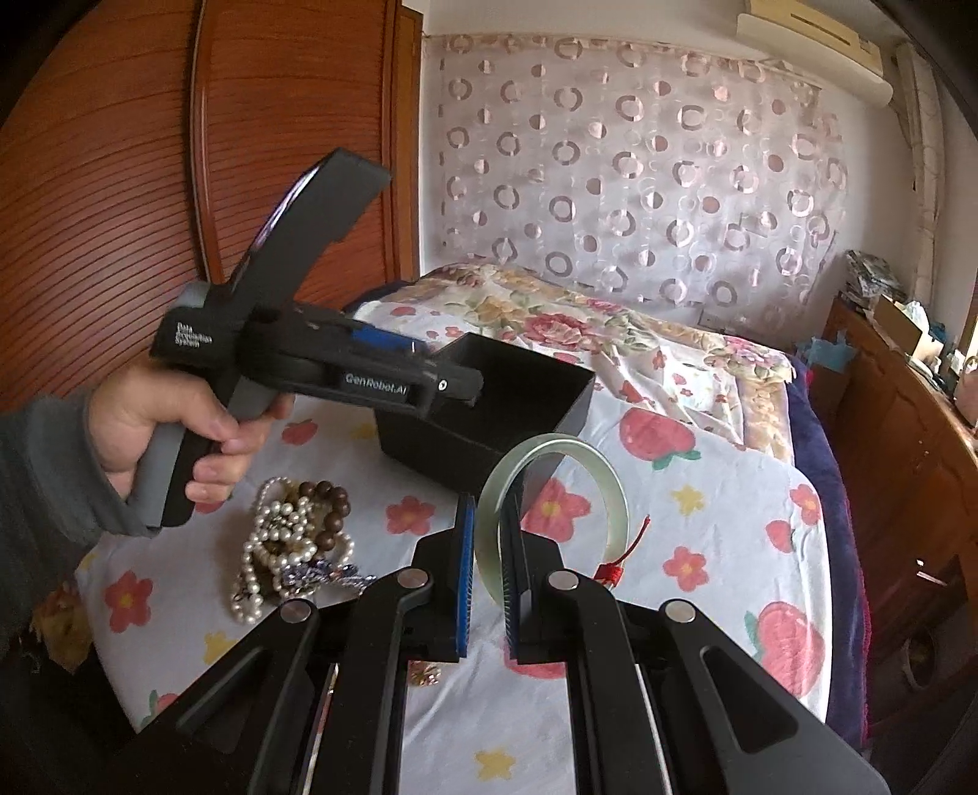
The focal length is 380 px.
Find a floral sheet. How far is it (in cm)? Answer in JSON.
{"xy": [735, 539], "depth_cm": 23.0}
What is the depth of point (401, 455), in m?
0.272
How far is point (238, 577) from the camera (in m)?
0.191
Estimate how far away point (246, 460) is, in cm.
17.0
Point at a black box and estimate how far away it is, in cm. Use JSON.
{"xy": [535, 393], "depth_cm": 32.9}
